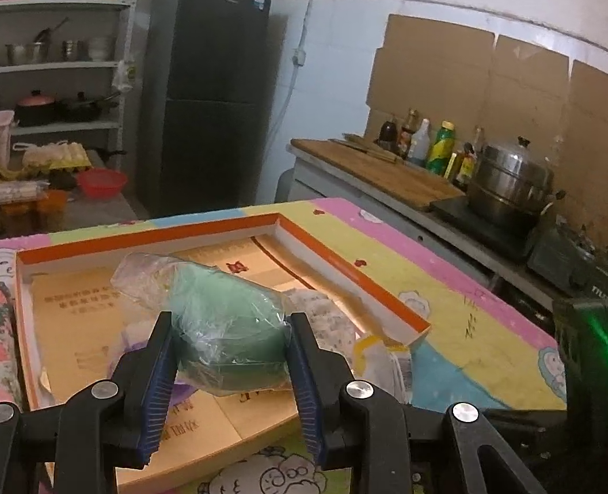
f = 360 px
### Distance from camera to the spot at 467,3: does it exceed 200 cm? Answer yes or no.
no

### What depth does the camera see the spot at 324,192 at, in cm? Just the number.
121.2

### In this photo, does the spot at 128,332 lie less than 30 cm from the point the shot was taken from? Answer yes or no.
yes

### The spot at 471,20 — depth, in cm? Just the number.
113.1

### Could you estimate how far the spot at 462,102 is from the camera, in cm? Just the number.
125.4

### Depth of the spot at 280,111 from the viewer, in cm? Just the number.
206.1

